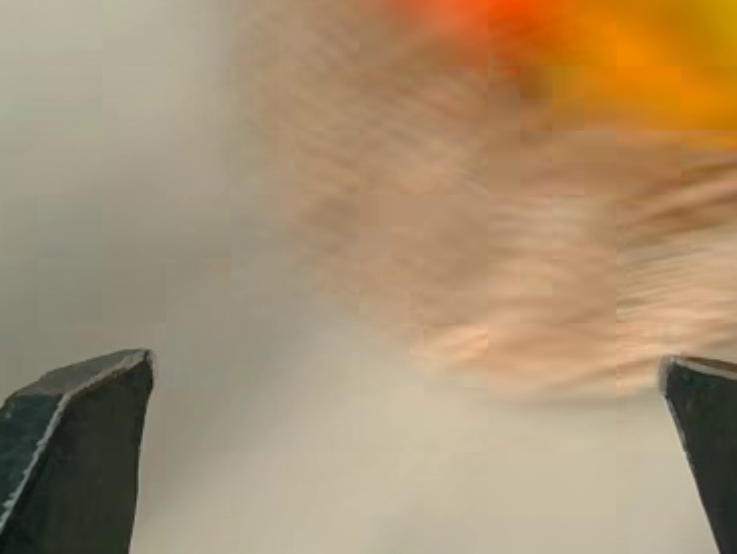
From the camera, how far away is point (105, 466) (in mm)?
81

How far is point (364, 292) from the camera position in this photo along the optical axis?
0.238m

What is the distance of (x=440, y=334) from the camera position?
23.4cm

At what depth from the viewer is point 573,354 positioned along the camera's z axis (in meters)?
0.231

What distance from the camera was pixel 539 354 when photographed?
0.232 meters

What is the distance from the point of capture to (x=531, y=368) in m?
0.230

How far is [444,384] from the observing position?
0.752 ft

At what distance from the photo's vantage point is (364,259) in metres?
0.241

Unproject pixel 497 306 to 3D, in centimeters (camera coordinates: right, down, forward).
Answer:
(3.8, 0.9, 23.7)

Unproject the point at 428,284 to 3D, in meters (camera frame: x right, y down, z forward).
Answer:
(0.018, 0.002, 0.239)

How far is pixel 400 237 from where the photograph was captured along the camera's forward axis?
0.798ft

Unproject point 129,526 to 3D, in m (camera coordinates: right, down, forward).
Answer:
(-0.027, 0.028, 0.087)
